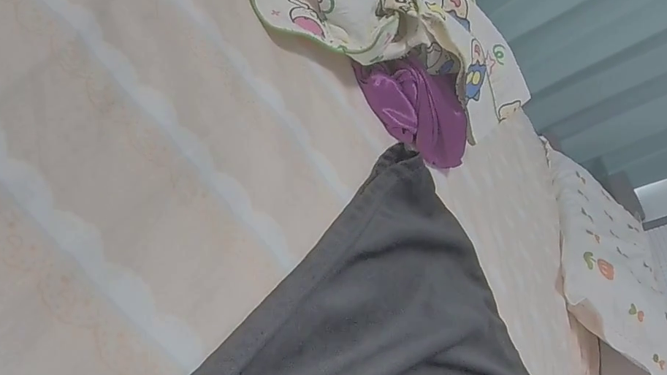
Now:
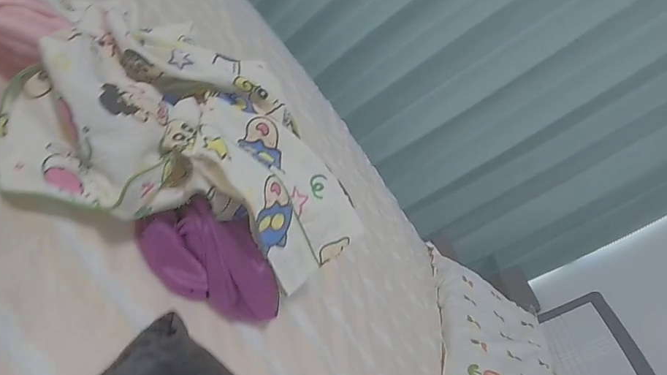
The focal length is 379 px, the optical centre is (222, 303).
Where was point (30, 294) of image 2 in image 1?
[309, 113]
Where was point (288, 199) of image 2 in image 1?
[484, 60]
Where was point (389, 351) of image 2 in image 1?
[522, 223]
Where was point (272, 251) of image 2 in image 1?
[470, 103]
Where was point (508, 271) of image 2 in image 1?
[614, 176]
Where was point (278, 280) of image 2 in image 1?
[470, 130]
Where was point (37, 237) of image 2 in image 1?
[301, 71]
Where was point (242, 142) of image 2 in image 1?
[440, 10]
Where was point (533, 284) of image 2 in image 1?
[639, 192]
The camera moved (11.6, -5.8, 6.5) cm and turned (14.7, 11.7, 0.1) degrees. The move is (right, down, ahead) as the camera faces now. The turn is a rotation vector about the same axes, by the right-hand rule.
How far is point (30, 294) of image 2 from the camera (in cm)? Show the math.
In image 1: (309, 113)
Lens distortion: too large to triangulate
Estimated depth: about 20.1 cm
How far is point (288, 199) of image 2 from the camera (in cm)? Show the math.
In image 1: (484, 60)
Lens distortion: too large to triangulate
Estimated depth: about 27.1 cm
